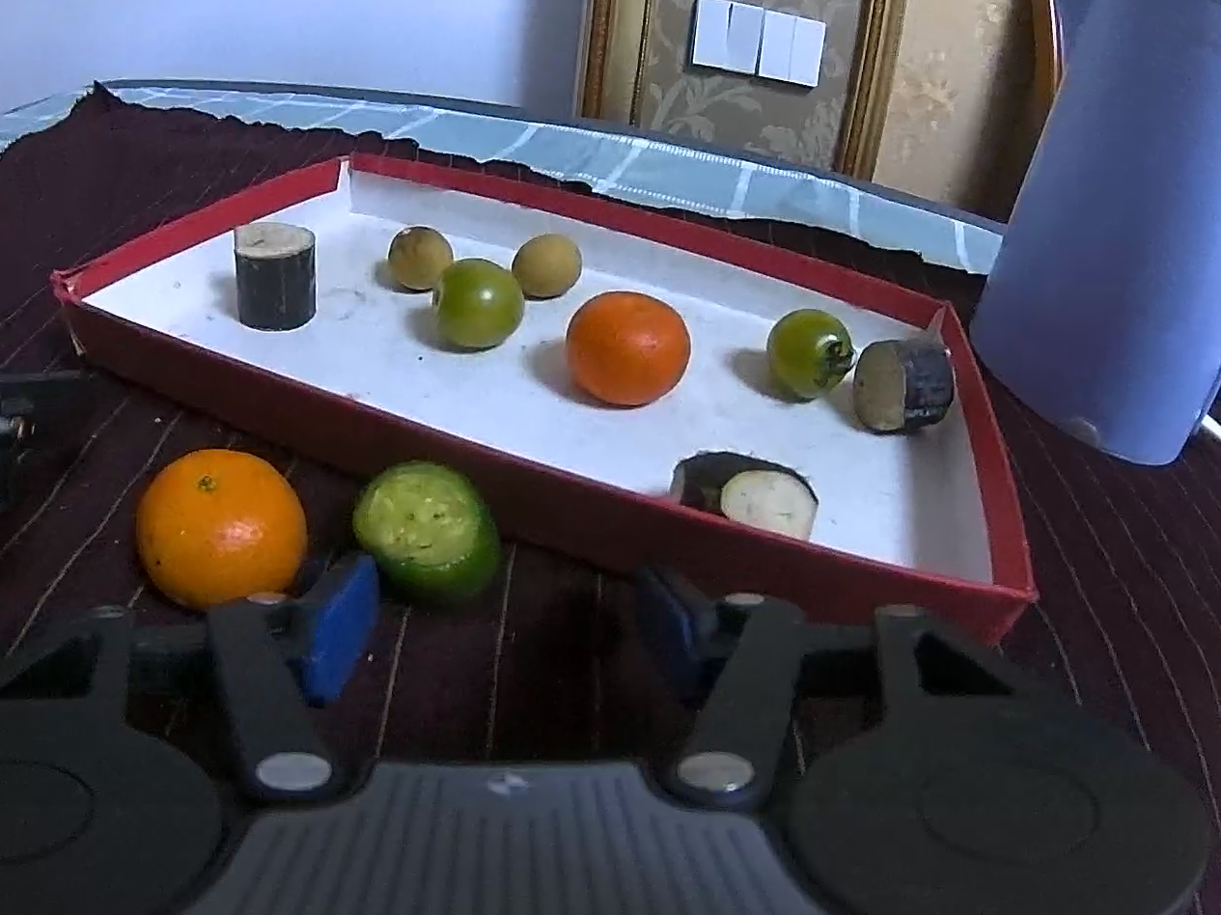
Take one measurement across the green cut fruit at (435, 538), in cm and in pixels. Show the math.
Real span ≈ 3.7 cm
Opposite edges: (380, 474), (482, 591)
Span in the image = sqrt((482 - 380)^2 + (591 - 474)^2) = 155 px
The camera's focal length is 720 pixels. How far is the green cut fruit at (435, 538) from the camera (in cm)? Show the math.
Depth = focal length * real span / span in the image = 720 * 3.7 / 155 = 17.2 cm
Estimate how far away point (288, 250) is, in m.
0.26
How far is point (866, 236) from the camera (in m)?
0.46
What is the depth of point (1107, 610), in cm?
16.9
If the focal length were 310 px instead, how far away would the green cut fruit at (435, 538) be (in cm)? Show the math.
Depth = focal length * real span / span in the image = 310 * 3.7 / 155 = 7.4 cm
